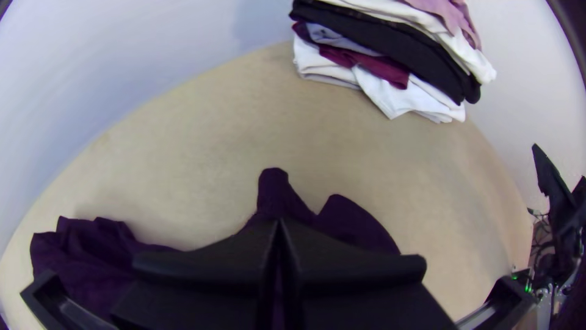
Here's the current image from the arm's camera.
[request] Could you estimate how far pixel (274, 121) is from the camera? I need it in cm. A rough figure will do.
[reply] roughly 26 cm
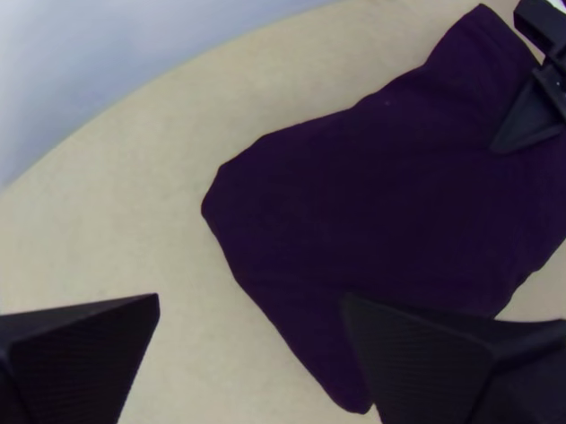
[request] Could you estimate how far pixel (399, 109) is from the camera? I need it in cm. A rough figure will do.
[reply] roughly 25 cm
